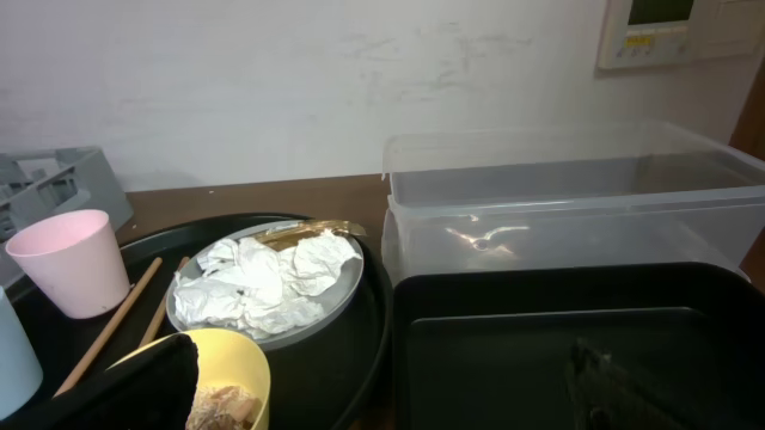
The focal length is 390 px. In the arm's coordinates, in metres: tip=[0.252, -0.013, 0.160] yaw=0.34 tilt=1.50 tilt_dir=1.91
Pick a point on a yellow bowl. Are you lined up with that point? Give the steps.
Yellow bowl: at (232, 358)
Going straight down, the gripper lands: below the picture
Offset right in the picture ≈ -0.116 m
Offset up in the picture ≈ 0.125 m
Picture right, in the arm's axes = (cos(yaw), sin(yaw)) = (cos(0.34), sin(0.34)) = (0.943, 0.333)
Picture up, in the arm's axes = (-sin(yaw), cos(yaw)) = (-0.333, 0.943)
Move = offset right · picture right + offset up · picture up = -0.116 · (0.943, 0.333) + 0.125 · (-0.333, 0.943) = (-0.151, 0.079) m
Goal = tip + move = (0.252, -0.013) + (-0.151, 0.079) = (0.101, 0.066) m
Distance to move = √((-0.151)² + 0.079²) = 0.170 m
Lined up (within 0.02 m)? 0.170 ≥ 0.02, so no
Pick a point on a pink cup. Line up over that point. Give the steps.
Pink cup: at (65, 250)
Going straight down, the gripper lands: below the picture
Offset right in the picture ≈ -0.270 m
Offset up in the picture ≈ 0.198 m
Picture right, in the arm's axes = (cos(yaw), sin(yaw)) = (cos(0.34), sin(0.34)) = (0.943, 0.333)
Picture up, in the arm's axes = (-sin(yaw), cos(yaw)) = (-0.333, 0.943)
Move = offset right · picture right + offset up · picture up = -0.270 · (0.943, 0.333) + 0.198 · (-0.333, 0.943) = (-0.321, 0.097) m
Goal = tip + move = (0.252, -0.013) + (-0.321, 0.097) = (-0.069, 0.084) m
Distance to move = √((-0.321)² + 0.097²) = 0.335 m
Already lined up (within 0.02 m)? 0.335 ≥ 0.02, so no
